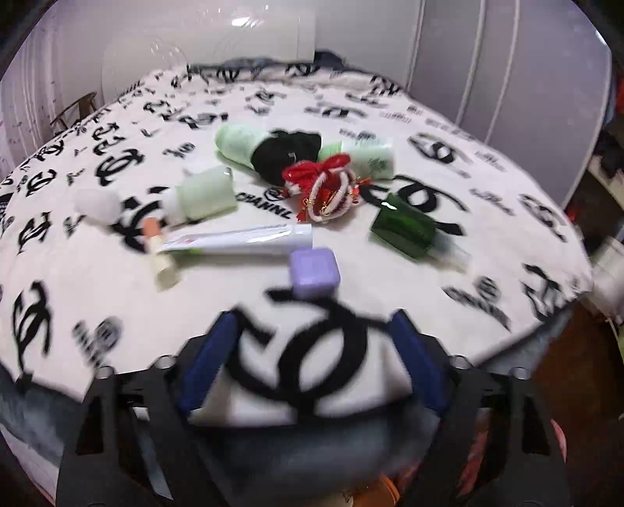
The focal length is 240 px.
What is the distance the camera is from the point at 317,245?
18.2cm

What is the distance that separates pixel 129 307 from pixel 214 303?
0.219ft

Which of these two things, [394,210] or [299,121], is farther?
[299,121]

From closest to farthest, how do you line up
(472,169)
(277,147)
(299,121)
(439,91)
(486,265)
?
(486,265), (277,147), (472,169), (299,121), (439,91)

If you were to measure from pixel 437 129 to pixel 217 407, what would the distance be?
0.562 meters

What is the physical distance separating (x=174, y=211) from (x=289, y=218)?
104 millimetres

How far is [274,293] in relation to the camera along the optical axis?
6.04 inches

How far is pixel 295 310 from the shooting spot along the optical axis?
0.147 meters

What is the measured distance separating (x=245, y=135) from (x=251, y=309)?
20.2 cm

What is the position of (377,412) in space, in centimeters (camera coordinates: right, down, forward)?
(3.4, 8.7, 10.7)

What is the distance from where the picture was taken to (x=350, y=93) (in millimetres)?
542

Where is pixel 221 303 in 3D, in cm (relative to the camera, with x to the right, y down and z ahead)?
(-5.9, 3.2, 14.3)

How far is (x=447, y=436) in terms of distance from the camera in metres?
0.041

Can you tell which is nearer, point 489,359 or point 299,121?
point 489,359

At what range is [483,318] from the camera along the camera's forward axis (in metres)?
0.143

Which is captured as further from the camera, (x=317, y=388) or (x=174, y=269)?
(x=174, y=269)

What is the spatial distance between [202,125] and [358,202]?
0.333 m

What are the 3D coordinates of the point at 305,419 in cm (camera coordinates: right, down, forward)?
(-0.5, 8.6, 10.2)

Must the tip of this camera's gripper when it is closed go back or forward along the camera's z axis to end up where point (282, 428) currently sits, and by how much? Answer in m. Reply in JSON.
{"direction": "back", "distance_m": 0.032}

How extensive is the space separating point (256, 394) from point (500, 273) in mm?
222

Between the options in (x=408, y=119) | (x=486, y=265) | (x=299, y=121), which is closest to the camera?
(x=486, y=265)

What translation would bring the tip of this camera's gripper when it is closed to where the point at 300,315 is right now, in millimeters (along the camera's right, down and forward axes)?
(-9, 4, 14)

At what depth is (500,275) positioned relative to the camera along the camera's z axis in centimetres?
17.4

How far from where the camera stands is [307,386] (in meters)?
0.116

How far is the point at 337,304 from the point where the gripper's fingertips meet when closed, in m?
0.026

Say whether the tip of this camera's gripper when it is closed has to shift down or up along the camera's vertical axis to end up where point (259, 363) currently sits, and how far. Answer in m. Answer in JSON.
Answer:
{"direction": "down", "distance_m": 0.027}

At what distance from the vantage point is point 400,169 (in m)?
0.269
